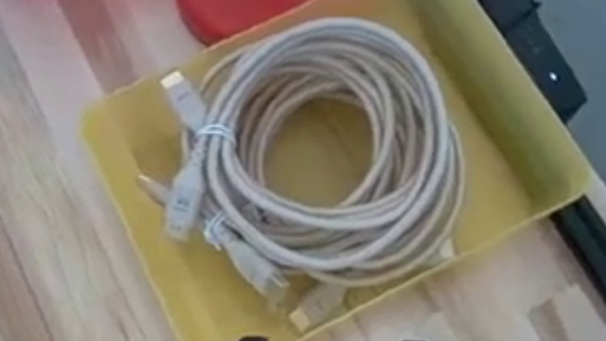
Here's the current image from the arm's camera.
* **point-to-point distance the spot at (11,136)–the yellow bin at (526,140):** 0.346 m.
